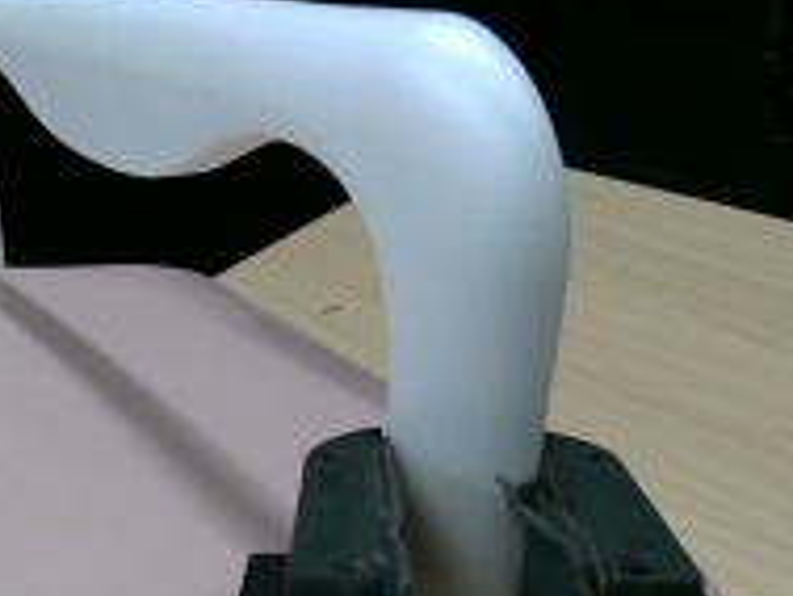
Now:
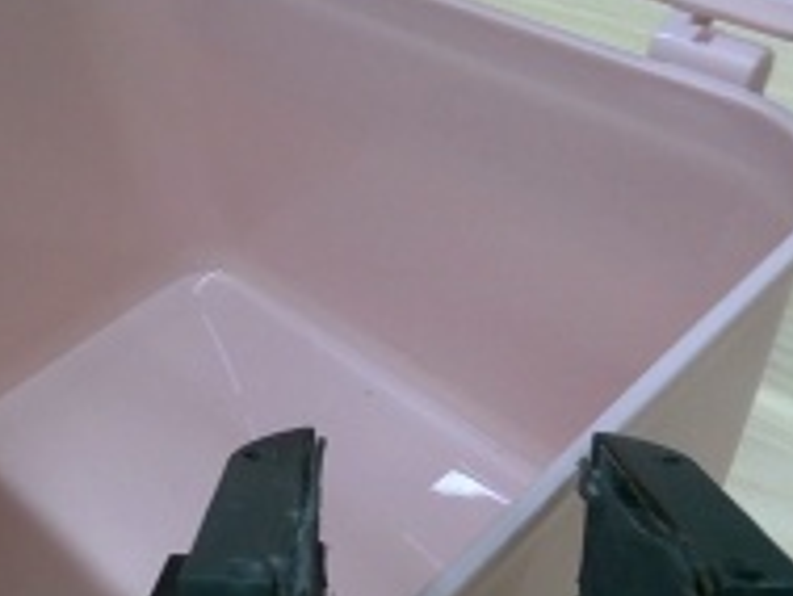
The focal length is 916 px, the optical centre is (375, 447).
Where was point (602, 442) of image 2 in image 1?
on the gripper
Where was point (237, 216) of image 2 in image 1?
hidden
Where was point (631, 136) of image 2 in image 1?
out of view
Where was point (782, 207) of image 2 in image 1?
out of view
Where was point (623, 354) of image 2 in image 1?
out of view
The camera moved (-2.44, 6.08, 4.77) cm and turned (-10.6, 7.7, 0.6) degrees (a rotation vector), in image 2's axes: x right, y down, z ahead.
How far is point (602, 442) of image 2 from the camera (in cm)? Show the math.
Same point in image 1: it moves with the camera, so can't triangulate
Depth ≈ 9.7 cm
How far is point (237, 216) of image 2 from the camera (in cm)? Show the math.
Same point in image 1: hidden, so can't triangulate
Depth ≈ 30.5 cm
